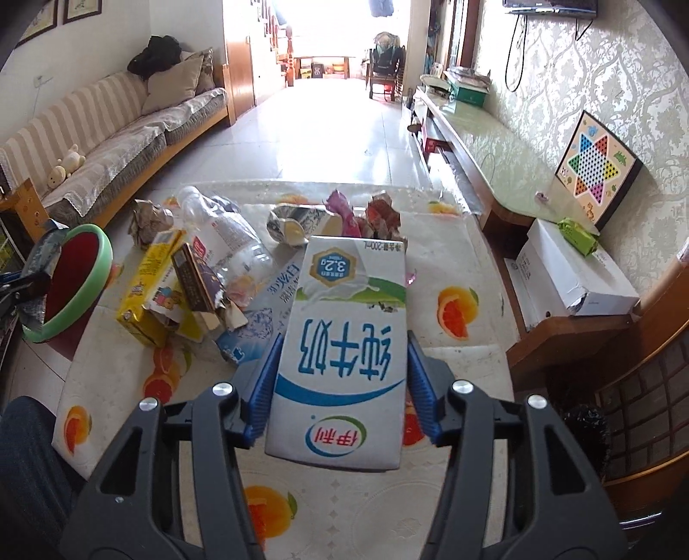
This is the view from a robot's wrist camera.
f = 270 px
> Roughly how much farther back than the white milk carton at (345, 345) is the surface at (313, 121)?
It's 1.799 metres deeper.
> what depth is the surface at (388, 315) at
Depth: 0.109 metres.
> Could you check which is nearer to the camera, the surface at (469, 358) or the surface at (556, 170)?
The surface at (469, 358) is closer.
